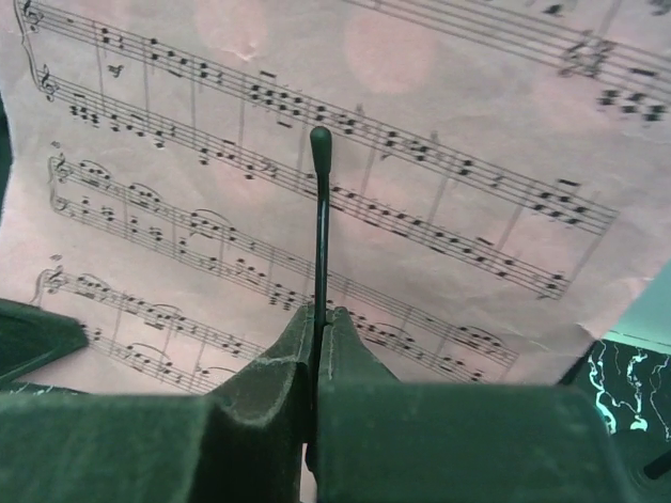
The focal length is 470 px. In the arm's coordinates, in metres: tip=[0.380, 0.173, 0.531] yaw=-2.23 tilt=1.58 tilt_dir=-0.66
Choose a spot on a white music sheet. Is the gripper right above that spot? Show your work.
White music sheet: at (550, 125)
Going straight down, the gripper lands at: (321, 315)
Gap right in the image: about 0.059 m
Gap up in the image: about 0.006 m
Image right, in the arm's axes = (cos(yaw), sin(yaw)) = (cos(-2.23), sin(-2.23)) = (-0.612, -0.790)
Image up, in the arm's axes = (-sin(yaw), cos(yaw)) = (0.790, -0.612)
Move = gap right * image right + gap up * image up = 0.059 * (-0.612, -0.790) + 0.006 * (0.790, -0.612) = (-0.031, -0.050) m
Target = tip + move = (0.380, 0.173) + (-0.031, -0.050) = (0.349, 0.123) m
Length of the move = sqrt((-0.031)^2 + (-0.050)^2) = 0.059 m
Lined up (within 0.02 m)? 0.059 >= 0.02, so no
